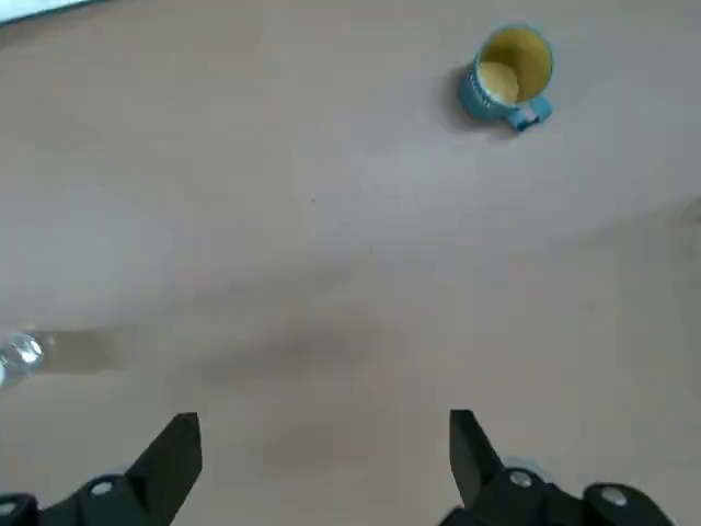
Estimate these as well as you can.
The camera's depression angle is 82°.
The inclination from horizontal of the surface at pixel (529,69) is 62°.
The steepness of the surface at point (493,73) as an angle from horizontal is 4°.
